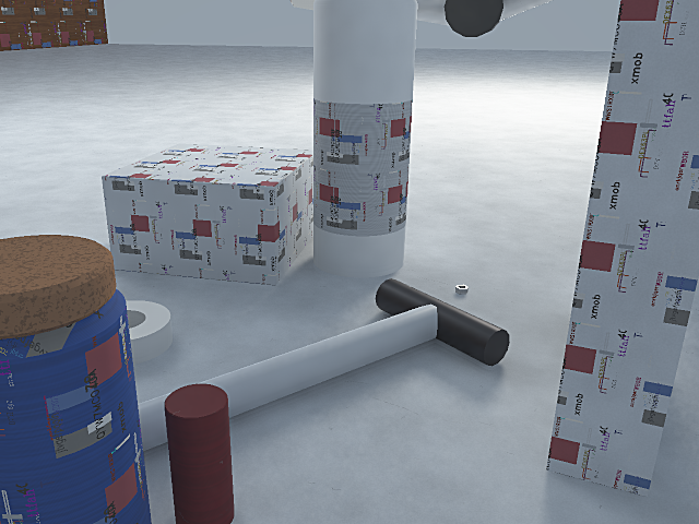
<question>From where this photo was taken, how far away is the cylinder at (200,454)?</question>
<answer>0.274 meters.</answer>
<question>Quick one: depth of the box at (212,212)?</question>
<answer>0.551 meters.</answer>
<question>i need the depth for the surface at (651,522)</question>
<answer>0.311 meters.</answer>
